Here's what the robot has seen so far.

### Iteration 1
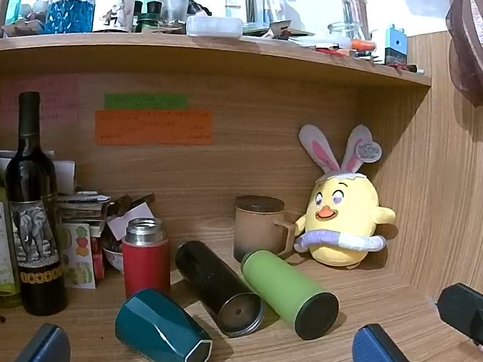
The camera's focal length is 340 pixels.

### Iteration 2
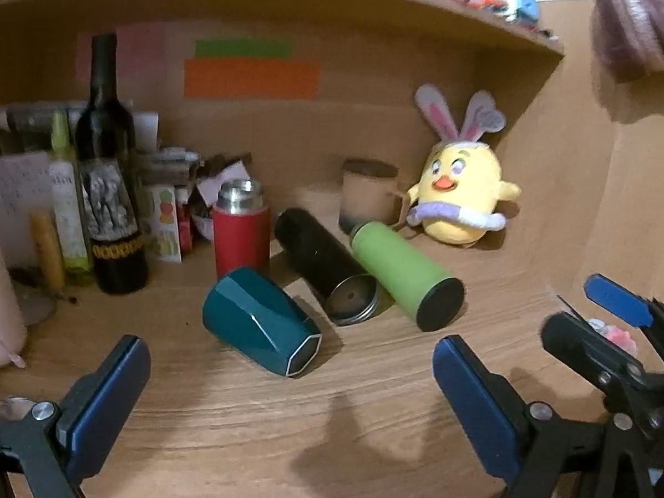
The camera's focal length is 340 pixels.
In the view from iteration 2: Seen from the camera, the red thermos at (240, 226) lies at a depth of 13.2 inches.
